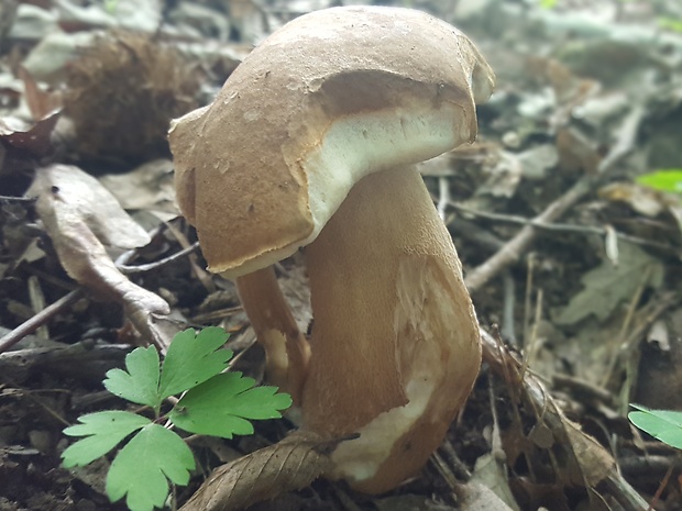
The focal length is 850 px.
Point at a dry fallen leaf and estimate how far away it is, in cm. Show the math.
Position in the image: (86, 235)
Endpoints: (46, 167), (165, 345)
Size in the image = √((165 - 46)² + (345 - 167)²) = 214 px
True size ≈ 6.3 cm
Depth = focal length · true size / size in the image = 850 · 6.3 / 214 = 25.0 cm
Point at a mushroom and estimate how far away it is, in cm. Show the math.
Position in the image: (348, 221)
Endpoints: (318, 13), (381, 491)
Size in the image = √((381 - 318)² + (491 - 13)²) = 482 px
True size ≈ 12.2 cm
Depth = focal length · true size / size in the image = 850 · 12.2 / 482 = 21.5 cm
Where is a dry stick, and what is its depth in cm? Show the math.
Position in the image: (562, 228)
Endpoints: (448, 203), (674, 247)
Size in the image = √((674 - 448)² + (247 - 203)²) = 230 px
True size ≈ 9.5 cm
Depth = focal length · true size / size in the image = 850 · 9.5 / 230 = 35.1 cm
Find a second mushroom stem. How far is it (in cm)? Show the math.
Position in the image: (275, 331)
Endpoints: (254, 271), (299, 403)
Size in the image = √((299 - 254)² + (403 - 271)²) = 139 px
True size ≈ 4.0 cm
Depth = focal length · true size / size in the image = 850 · 4.0 / 139 = 24.5 cm
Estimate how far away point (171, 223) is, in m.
0.284
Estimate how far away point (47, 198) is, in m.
0.257
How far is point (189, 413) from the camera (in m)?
0.208
